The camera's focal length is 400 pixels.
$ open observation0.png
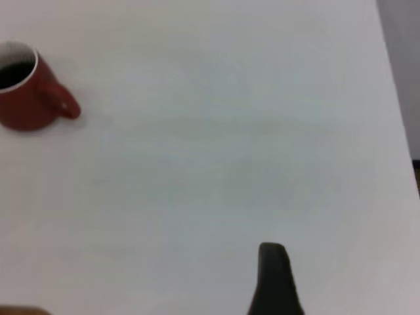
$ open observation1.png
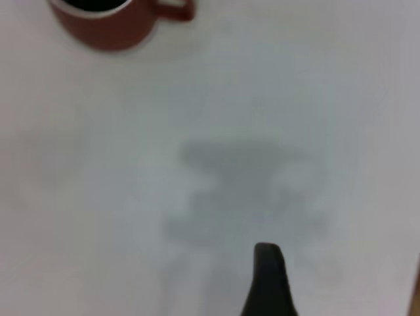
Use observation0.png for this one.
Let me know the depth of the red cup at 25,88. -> The depth is 0.47 m.
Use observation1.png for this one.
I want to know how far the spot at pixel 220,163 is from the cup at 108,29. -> The distance is about 0.16 m.
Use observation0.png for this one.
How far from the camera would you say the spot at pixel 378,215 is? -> I'd say 0.49 m.
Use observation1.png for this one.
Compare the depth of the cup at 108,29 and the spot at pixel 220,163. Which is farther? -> I'd go with the spot at pixel 220,163.
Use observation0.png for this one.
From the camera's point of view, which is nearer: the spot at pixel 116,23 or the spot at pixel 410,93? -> That would be the spot at pixel 116,23.
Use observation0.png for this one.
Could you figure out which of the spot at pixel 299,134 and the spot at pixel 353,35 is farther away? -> It's the spot at pixel 353,35.
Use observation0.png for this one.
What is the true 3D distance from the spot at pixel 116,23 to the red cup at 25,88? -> About 0.22 m, straight-line.
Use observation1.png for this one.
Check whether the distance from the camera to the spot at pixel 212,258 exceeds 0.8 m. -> Nope.
